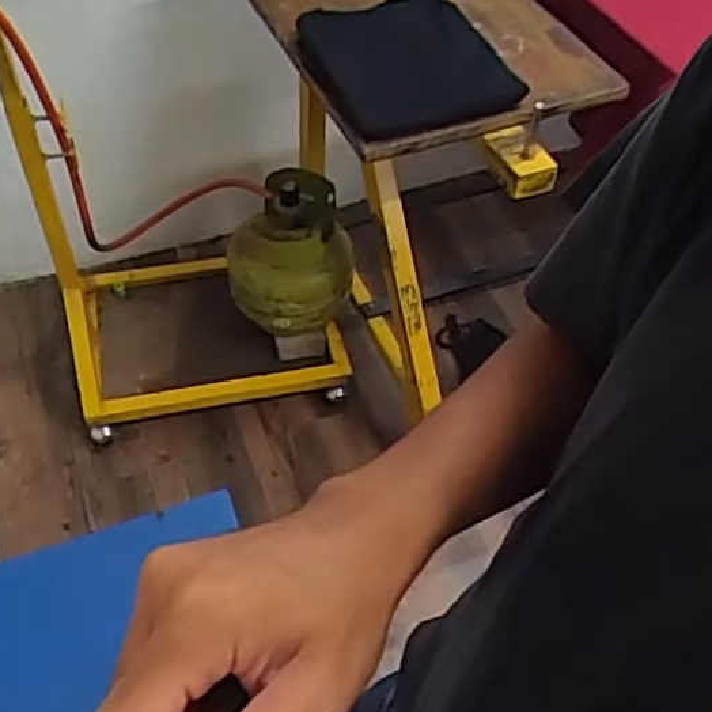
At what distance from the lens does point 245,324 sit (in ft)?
6.090

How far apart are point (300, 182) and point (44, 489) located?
0.802 meters

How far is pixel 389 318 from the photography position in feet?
5.917

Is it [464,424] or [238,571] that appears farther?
[464,424]

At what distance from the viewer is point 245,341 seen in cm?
183.1

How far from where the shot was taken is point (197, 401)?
1.776 metres

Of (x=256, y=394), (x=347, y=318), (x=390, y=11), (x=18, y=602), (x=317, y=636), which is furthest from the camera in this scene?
(x=347, y=318)

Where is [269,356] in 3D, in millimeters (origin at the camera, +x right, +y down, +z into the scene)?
(-185, 1, 1808)

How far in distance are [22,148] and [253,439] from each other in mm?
726

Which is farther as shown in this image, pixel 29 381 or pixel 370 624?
pixel 29 381

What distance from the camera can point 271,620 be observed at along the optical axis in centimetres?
25.4

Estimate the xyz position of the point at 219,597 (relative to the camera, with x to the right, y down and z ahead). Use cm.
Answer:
(-4.0, 7.1, 25.1)

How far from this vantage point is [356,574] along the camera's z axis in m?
0.284

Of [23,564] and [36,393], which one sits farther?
[36,393]

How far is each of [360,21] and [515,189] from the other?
1.157ft

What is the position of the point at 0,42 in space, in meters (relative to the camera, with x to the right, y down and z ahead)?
(-0.536, -0.473, 1.247)

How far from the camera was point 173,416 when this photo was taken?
1770mm

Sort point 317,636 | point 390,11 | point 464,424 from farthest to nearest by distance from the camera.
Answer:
point 390,11 > point 464,424 > point 317,636

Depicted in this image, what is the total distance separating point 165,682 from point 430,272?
1.788 meters

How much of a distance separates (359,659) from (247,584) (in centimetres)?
4.3

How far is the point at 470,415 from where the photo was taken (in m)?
0.383

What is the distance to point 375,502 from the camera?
12.69 inches

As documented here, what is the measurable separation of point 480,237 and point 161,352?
795mm
